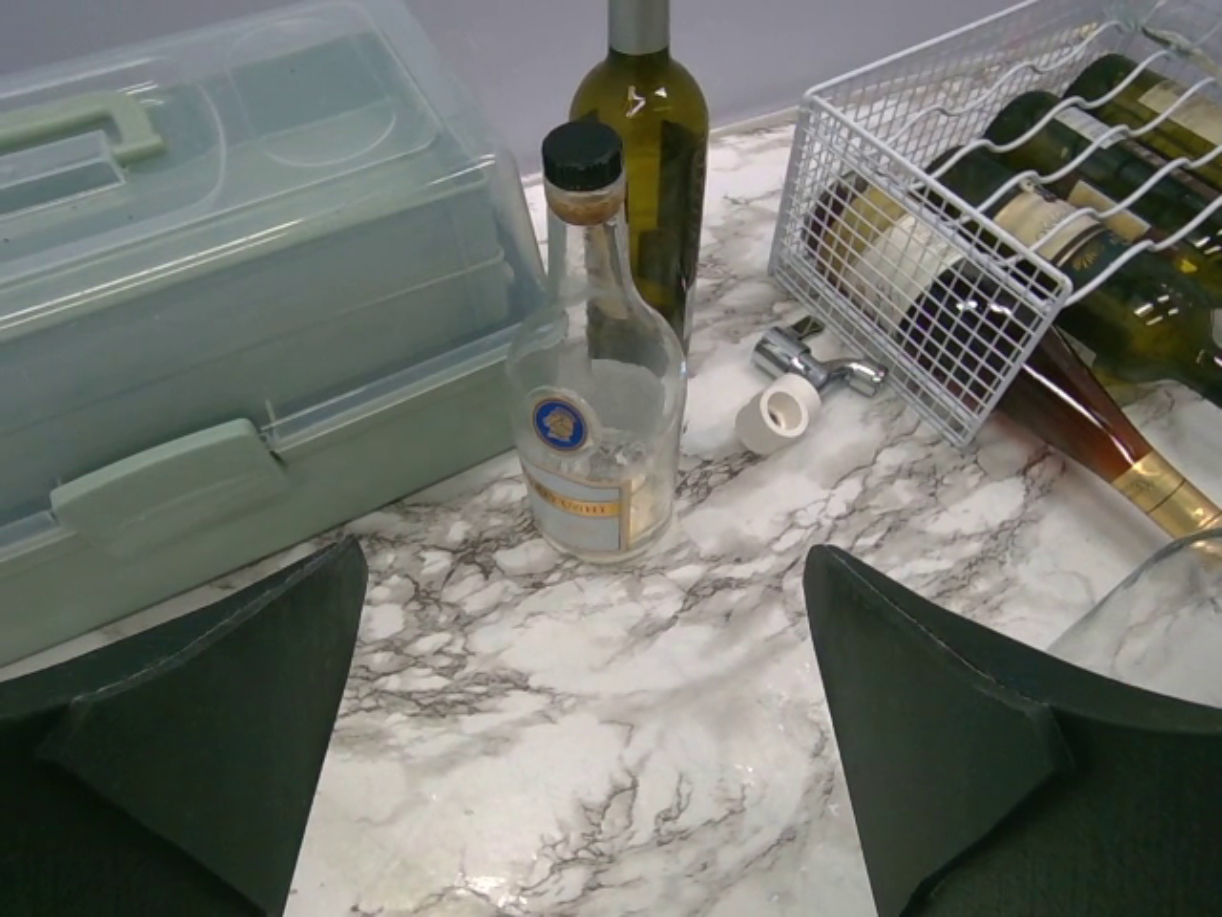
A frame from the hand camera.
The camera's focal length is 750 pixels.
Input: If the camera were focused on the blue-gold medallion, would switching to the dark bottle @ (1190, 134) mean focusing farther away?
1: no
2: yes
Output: 2
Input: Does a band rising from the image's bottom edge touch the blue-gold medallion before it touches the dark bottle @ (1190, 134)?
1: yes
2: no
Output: 1
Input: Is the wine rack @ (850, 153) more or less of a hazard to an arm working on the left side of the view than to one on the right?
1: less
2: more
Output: 1
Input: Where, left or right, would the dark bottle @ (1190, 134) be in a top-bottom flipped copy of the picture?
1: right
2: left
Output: 1
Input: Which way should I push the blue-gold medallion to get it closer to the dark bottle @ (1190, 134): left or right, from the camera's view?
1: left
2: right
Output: 2
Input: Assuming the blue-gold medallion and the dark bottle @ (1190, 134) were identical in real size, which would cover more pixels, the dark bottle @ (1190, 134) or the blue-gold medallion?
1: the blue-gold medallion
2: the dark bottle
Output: 1
